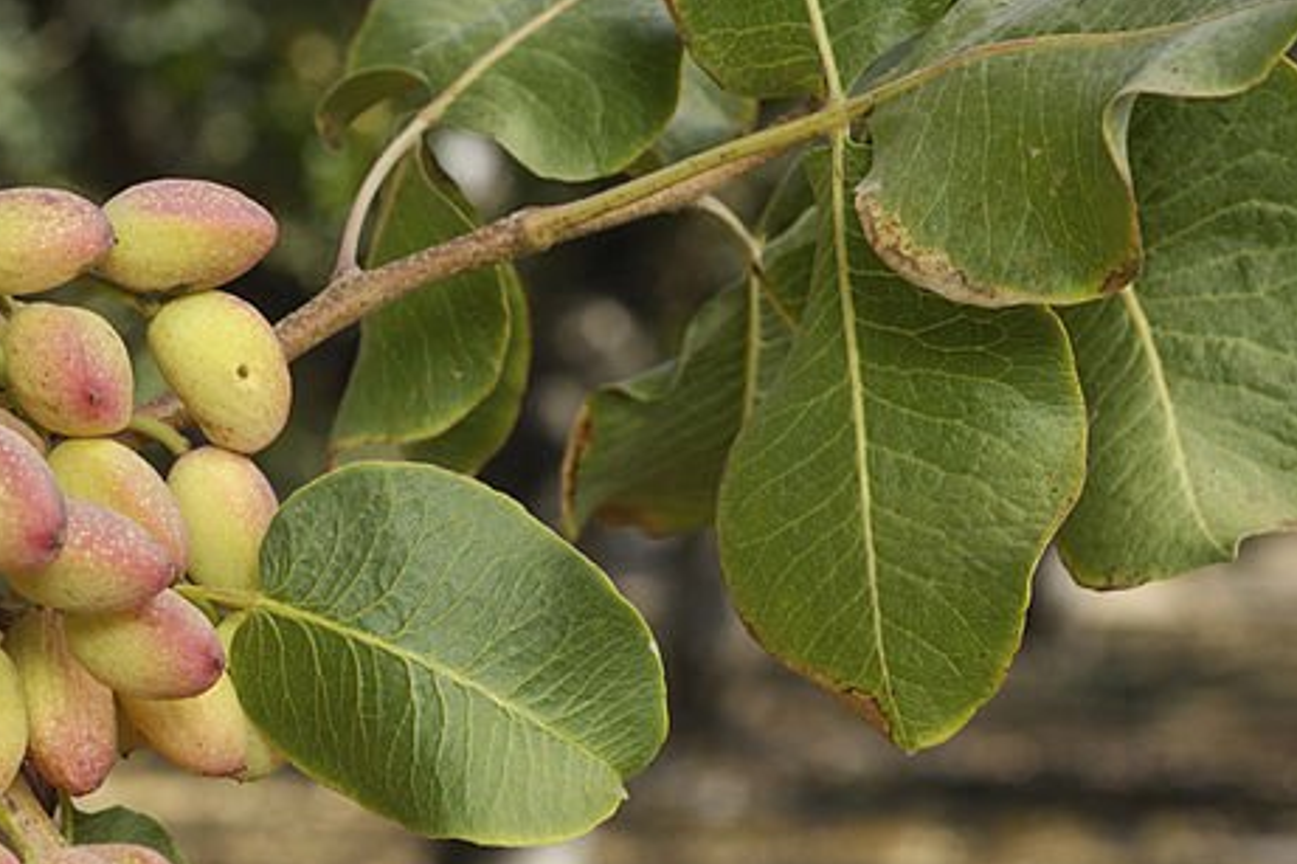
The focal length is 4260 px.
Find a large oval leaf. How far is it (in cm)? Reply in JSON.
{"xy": [448, 659], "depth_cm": 53.2}
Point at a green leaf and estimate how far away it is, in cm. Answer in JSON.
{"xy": [898, 488], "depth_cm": 53.6}
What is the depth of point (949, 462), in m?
0.533
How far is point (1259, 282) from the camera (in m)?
0.527
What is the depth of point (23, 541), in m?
0.473
